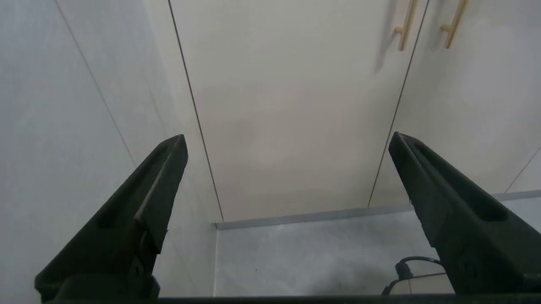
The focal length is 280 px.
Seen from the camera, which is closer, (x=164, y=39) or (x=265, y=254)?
(x=164, y=39)

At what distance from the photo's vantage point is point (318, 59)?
0.477 metres

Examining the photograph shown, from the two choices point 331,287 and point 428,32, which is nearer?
point 428,32

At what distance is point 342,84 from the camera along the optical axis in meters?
0.514

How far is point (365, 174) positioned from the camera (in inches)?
26.75

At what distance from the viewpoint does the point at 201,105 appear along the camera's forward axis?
0.515 m

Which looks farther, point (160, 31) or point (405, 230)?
point (405, 230)

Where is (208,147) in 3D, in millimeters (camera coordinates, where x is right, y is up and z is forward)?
(-128, 15, 575)

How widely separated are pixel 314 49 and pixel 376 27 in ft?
0.341

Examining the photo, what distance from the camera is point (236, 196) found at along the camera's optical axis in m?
0.684

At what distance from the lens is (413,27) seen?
0.449 m

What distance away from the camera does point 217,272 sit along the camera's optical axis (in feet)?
2.443

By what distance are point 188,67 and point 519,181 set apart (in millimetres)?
936

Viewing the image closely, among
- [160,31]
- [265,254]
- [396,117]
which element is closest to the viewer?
[160,31]

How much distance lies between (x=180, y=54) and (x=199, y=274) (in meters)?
0.441

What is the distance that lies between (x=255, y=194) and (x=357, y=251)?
349 mm

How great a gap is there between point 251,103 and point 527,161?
0.766 meters

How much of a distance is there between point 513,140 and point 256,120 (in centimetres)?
63.5

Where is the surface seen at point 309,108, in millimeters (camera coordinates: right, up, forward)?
(78, 90, 543)

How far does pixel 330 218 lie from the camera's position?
0.857 metres

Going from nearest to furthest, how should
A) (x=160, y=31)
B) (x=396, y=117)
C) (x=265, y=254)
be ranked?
(x=160, y=31)
(x=396, y=117)
(x=265, y=254)

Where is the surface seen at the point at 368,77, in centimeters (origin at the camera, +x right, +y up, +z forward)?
(18.0, 14.2, 50.7)

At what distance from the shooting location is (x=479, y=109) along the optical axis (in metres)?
0.587
